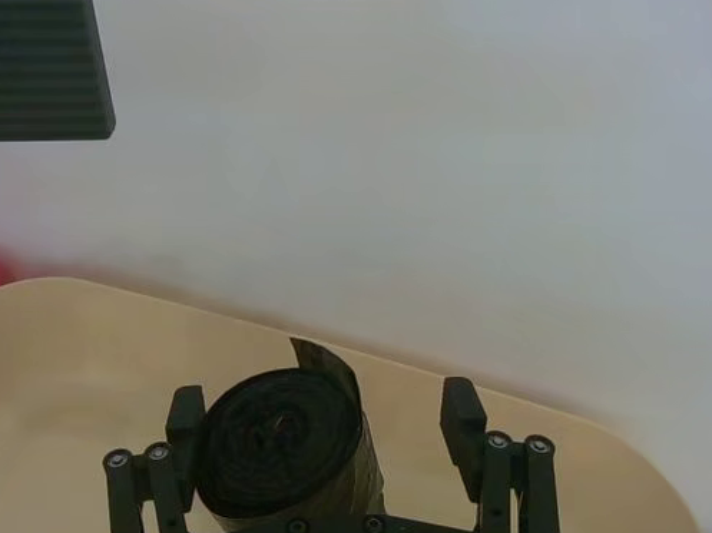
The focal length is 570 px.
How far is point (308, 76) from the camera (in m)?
0.211
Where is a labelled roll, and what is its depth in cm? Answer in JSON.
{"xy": [285, 452], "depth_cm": 15.2}
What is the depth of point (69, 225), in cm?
29.5
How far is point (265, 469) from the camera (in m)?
0.150
